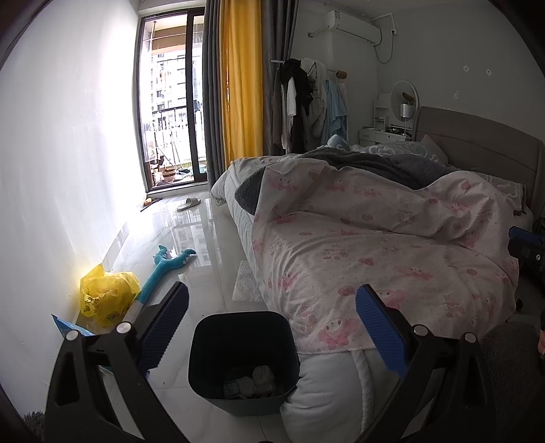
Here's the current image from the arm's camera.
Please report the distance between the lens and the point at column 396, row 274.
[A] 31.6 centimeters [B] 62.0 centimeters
A
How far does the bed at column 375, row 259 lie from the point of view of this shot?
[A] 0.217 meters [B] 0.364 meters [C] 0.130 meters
B
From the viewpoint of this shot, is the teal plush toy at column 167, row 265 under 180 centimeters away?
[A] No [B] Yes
B
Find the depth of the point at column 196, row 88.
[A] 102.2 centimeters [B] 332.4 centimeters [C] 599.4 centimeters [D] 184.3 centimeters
D
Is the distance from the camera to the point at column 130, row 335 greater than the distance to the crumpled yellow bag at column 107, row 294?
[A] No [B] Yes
A
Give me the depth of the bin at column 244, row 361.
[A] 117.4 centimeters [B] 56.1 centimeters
B
